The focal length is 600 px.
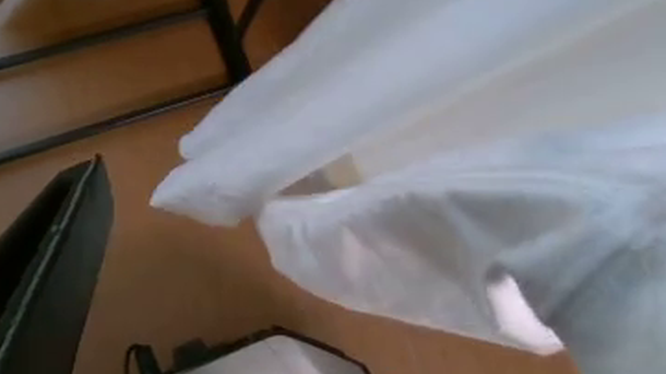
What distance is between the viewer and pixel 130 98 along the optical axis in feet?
3.677

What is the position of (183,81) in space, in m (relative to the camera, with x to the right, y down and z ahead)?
(-0.296, -0.207, 1.163)

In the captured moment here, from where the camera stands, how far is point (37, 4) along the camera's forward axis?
1086 mm

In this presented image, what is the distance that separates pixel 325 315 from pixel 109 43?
0.678m

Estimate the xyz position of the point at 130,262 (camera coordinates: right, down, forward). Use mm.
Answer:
(-376, 140, 1076)

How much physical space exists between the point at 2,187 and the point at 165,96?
0.340 meters

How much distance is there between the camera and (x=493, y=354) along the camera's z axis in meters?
1.294

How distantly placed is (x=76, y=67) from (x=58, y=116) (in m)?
0.103

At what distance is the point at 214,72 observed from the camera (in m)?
1.188

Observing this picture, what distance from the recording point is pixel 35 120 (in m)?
1.053

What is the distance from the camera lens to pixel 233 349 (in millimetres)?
878

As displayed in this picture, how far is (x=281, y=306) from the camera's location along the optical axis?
1165 millimetres

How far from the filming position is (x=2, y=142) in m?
1.027

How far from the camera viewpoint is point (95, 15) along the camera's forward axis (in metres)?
1.122

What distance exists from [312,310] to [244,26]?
1.826 feet

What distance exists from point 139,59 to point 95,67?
85mm

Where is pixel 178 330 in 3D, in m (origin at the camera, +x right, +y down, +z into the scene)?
(-0.289, 0.267, 1.086)
